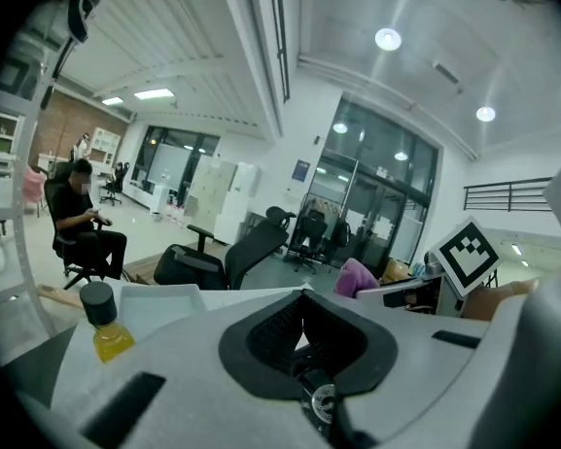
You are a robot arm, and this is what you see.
**Next, the distance between the point at [335, 198] and the cloth seen at [353, 278]. (in meters) Number only.**
3.4

**What's the camera depth reading for the cloth seen at [353, 278], in meters? Number only.**
0.2

**How far is the point at [394, 124] from where the picture was taken, in meters? Number only.**
3.0

**Can you tell me whether the point at [231, 103] or the point at [185, 192] is closer to the camera?**
point at [231, 103]

